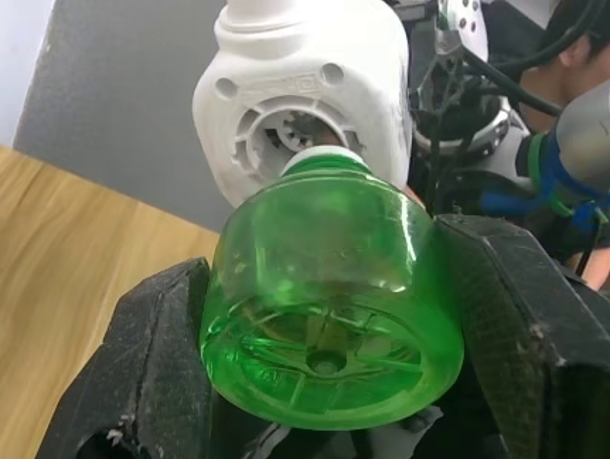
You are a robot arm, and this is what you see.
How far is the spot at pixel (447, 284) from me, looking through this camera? 3.8 inches
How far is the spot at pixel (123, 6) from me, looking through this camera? 22.1 inches
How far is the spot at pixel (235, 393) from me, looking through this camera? 4.0 inches
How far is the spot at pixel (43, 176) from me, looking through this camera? 16.5 inches
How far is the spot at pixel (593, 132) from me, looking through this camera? 12.2 inches
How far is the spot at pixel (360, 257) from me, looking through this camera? 3.5 inches
